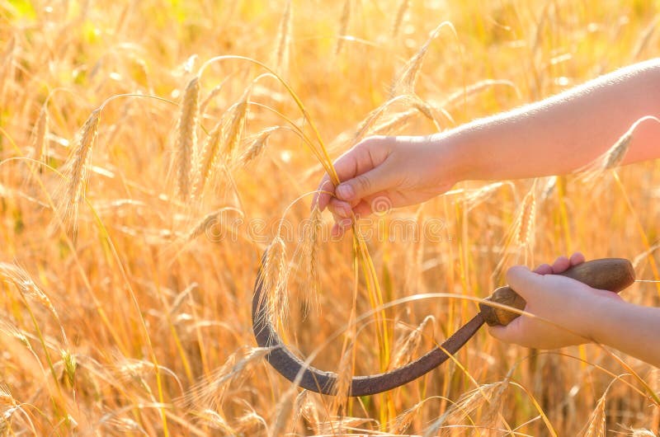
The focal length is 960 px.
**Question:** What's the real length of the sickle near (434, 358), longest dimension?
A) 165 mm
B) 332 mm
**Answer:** B)

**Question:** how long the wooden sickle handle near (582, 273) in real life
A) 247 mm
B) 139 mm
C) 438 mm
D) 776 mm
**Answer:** B)

